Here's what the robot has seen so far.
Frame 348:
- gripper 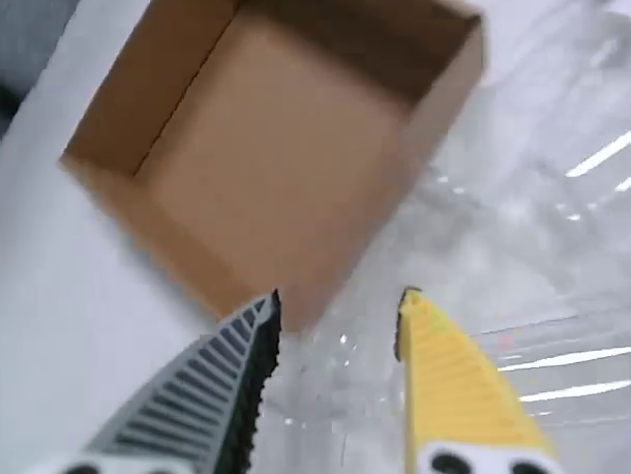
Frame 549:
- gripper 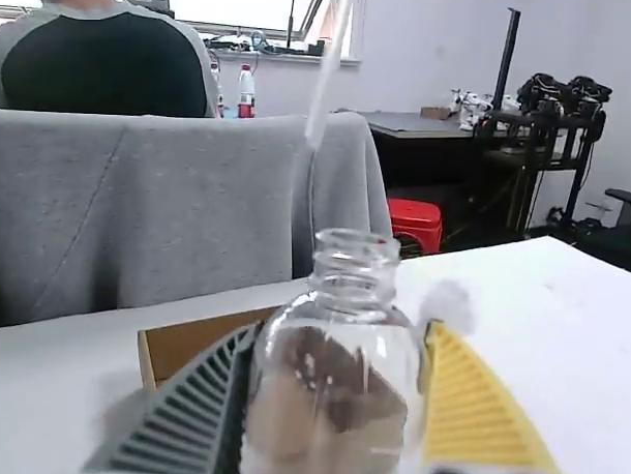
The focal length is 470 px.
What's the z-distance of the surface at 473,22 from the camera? Approx. 197.8 centimetres
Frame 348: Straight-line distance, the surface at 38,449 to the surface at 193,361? Approx. 25.5 centimetres
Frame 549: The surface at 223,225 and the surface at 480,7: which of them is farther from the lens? The surface at 480,7
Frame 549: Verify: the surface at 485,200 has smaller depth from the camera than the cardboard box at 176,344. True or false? False
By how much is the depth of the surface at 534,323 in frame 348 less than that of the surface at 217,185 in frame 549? 28.5 centimetres
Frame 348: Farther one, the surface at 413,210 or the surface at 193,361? The surface at 413,210
